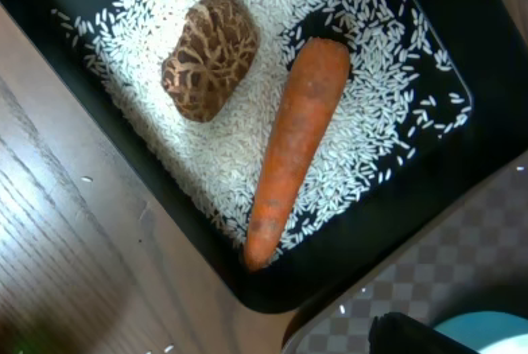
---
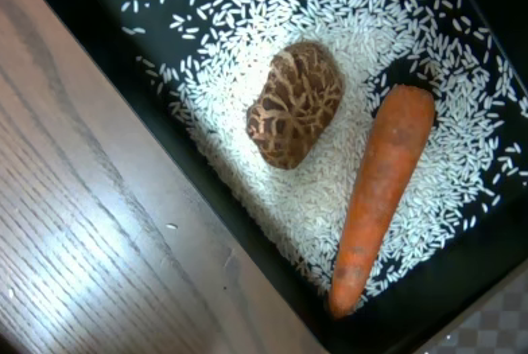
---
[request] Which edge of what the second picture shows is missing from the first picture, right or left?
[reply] Left.
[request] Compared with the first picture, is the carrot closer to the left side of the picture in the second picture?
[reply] No.
